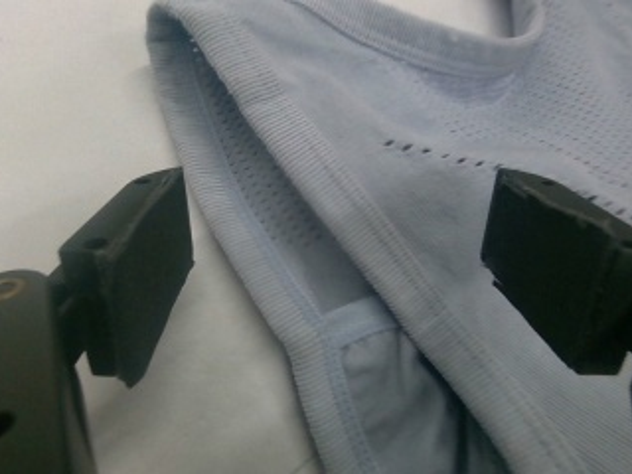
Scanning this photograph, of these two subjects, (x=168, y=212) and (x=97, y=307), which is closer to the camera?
(x=97, y=307)

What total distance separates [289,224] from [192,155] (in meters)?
0.034

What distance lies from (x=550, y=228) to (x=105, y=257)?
8.3 cm

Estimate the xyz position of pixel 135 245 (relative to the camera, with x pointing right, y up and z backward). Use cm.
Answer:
(-3.2, -0.2, -7.5)

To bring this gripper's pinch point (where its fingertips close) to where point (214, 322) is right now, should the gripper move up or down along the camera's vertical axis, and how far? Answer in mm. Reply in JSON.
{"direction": "down", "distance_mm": 28}

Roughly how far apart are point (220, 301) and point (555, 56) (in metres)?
0.173

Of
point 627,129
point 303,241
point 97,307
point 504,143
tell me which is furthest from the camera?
point 627,129

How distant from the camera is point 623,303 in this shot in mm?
76

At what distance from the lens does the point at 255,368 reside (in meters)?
0.112

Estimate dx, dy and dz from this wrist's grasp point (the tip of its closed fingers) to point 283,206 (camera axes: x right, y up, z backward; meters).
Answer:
(-0.012, 0.004, -0.009)

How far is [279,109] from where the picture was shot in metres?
0.105

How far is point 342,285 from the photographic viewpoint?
112mm

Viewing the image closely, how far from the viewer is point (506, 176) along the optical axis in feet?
0.325

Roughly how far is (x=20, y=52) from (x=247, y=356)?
112 mm

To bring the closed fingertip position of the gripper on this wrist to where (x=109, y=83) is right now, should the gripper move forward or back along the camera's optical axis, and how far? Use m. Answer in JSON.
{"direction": "forward", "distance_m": 0.022}

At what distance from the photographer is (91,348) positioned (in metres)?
0.071

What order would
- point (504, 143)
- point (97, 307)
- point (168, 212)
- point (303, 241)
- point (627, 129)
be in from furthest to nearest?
point (627, 129)
point (504, 143)
point (303, 241)
point (168, 212)
point (97, 307)

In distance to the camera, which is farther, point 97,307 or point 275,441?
point 275,441

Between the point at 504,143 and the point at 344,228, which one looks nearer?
the point at 344,228

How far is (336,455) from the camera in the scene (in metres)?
0.098

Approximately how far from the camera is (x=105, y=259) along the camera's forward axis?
6.7 centimetres

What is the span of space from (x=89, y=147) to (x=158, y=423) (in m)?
0.078

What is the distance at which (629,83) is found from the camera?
0.629 ft

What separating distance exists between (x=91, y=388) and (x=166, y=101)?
82 millimetres

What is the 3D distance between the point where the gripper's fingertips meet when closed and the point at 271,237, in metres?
0.017

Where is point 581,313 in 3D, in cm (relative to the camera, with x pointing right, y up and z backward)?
(4.9, -1.4, -8.0)

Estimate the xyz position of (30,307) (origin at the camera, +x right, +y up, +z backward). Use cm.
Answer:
(-4.2, -1.0, -6.2)
